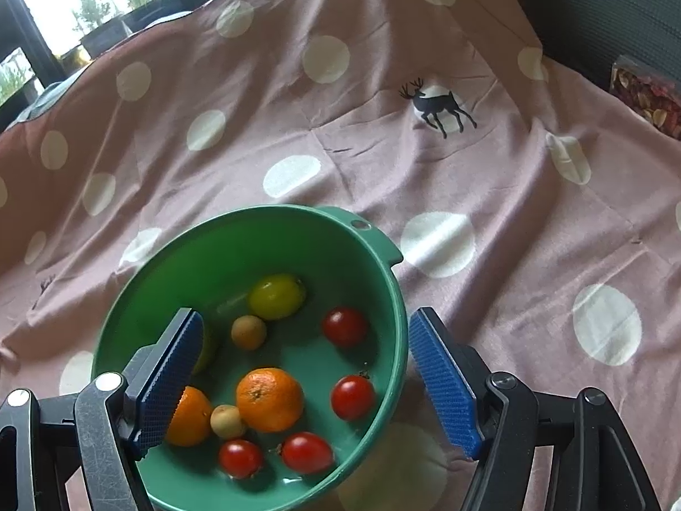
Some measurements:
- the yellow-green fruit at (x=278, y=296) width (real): 45 mm
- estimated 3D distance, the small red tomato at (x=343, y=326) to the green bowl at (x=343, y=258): 47 mm
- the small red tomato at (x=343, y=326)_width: 30 mm
